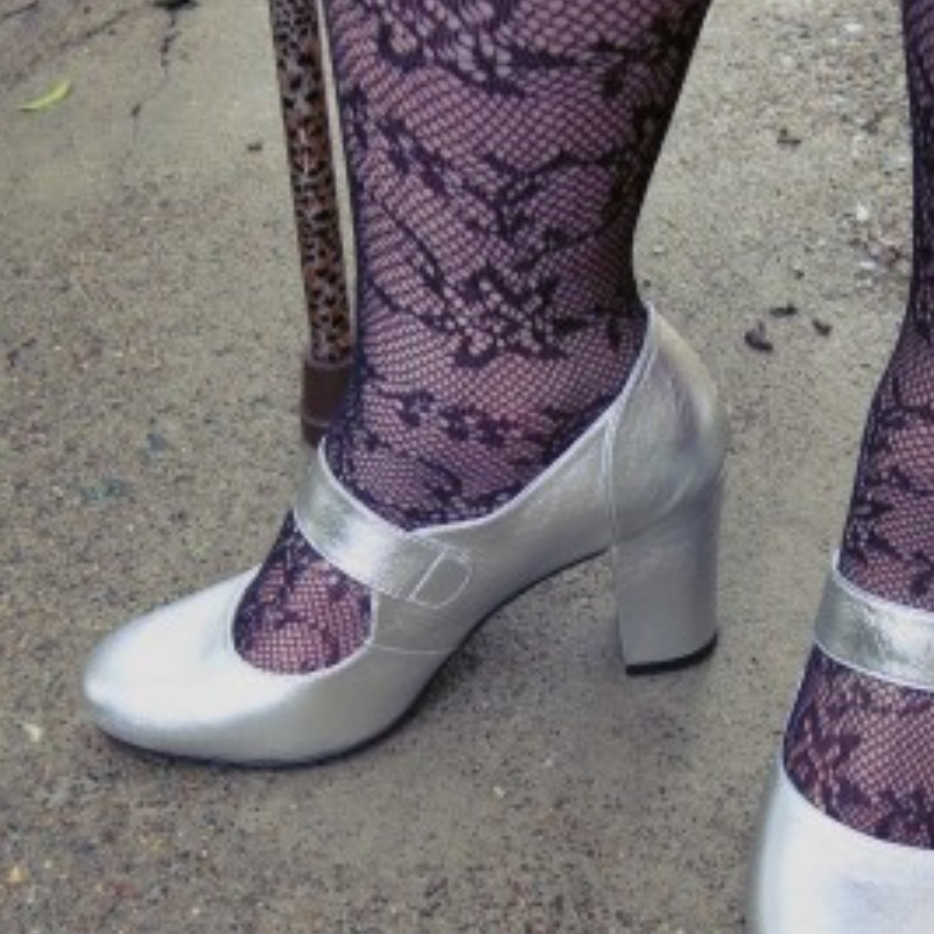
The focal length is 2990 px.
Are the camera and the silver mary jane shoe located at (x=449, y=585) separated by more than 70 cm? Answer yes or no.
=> Yes
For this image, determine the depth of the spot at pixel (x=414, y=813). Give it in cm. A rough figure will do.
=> It's roughly 102 cm from the lens.
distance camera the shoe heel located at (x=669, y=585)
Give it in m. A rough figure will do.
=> It's roughly 1.03 m from the lens.
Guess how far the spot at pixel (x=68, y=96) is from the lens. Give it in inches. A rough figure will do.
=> 52 in.
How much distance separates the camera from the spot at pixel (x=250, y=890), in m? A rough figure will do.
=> I'd estimate 0.99 m.
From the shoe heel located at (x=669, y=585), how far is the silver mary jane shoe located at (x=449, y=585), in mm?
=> Close to 83 mm.
